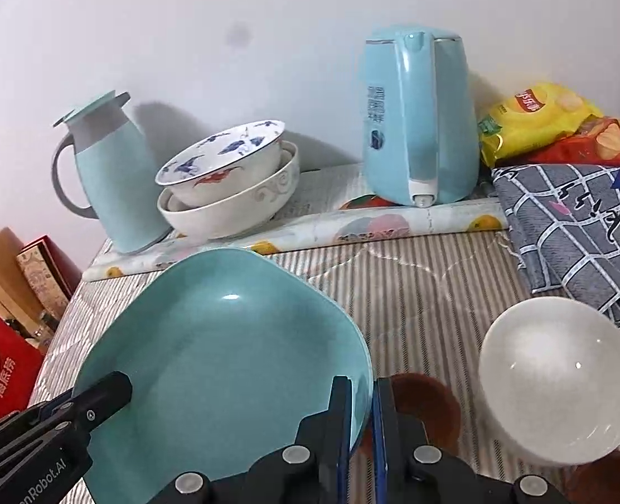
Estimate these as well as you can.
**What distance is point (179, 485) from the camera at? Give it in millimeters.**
60mm

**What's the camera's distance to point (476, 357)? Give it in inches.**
9.6in

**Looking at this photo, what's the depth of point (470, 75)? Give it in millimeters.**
409mm

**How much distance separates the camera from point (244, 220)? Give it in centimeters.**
38.9cm

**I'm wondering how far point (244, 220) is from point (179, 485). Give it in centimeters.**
34.3cm

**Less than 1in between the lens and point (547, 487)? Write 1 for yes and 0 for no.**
0

